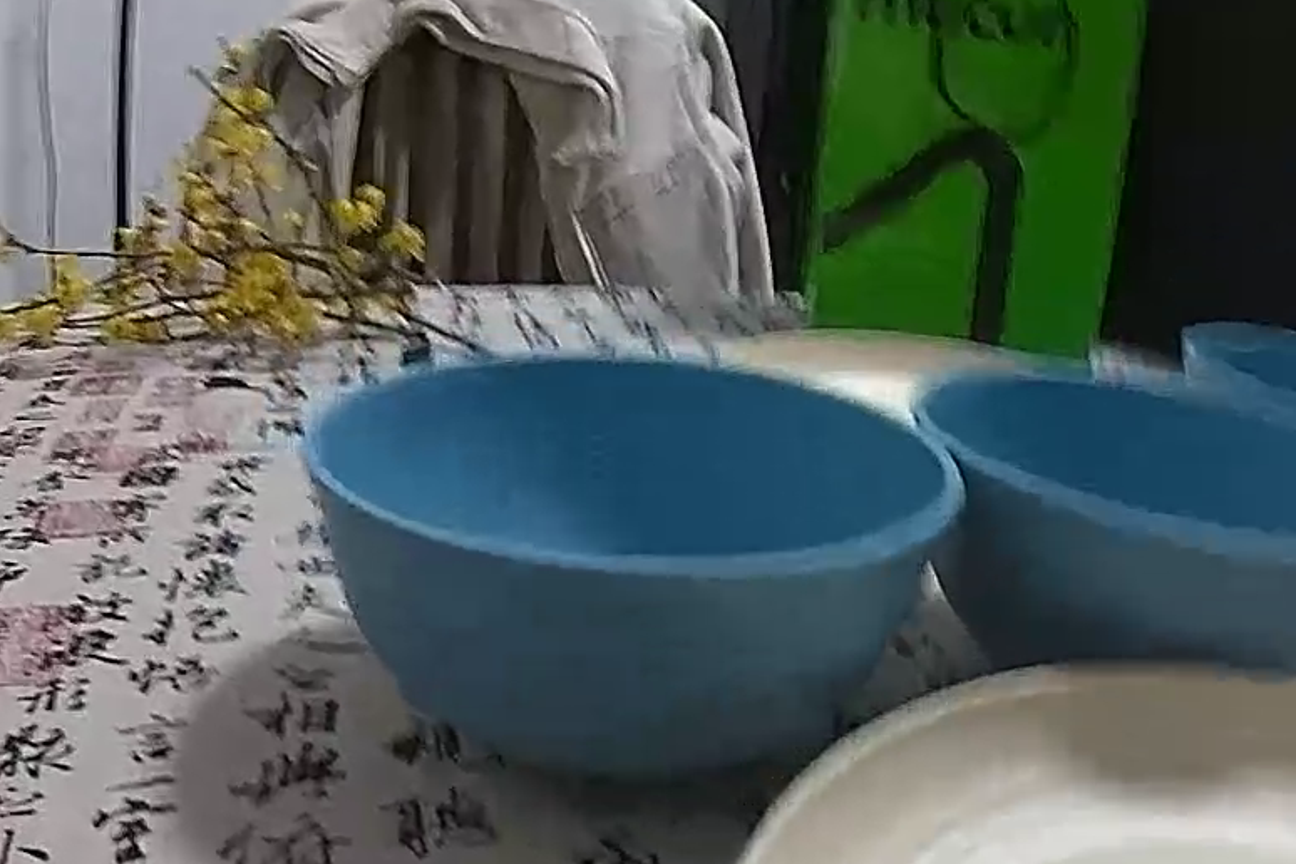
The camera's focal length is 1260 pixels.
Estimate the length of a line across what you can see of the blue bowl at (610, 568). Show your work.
True size ≈ 12.0 cm
Opposite edges: (339, 566), (920, 566)
Size in pixels = 920 - 339 = 581 px
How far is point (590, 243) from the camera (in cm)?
132.8
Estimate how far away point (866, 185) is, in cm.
69.9
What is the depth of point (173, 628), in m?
0.33
